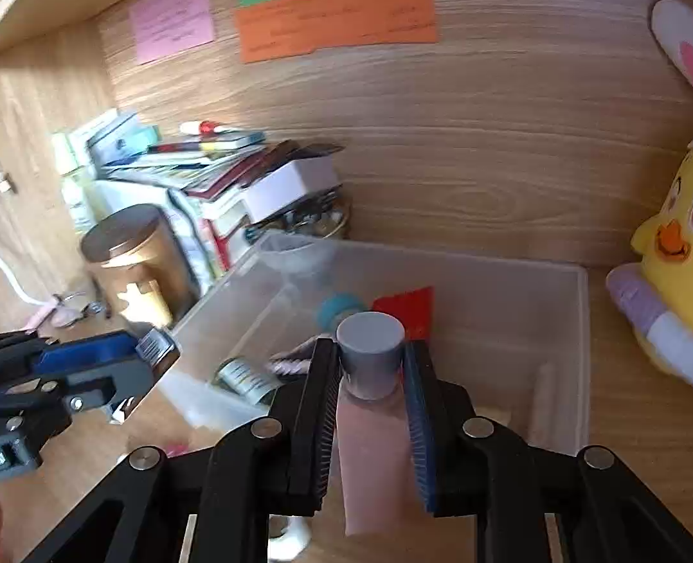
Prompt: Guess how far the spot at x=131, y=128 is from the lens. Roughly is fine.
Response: 0.46 meters

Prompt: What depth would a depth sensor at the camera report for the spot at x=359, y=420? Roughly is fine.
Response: 0.13 meters

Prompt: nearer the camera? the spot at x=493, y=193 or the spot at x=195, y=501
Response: The spot at x=195, y=501

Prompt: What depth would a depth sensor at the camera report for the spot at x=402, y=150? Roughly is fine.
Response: 0.36 meters

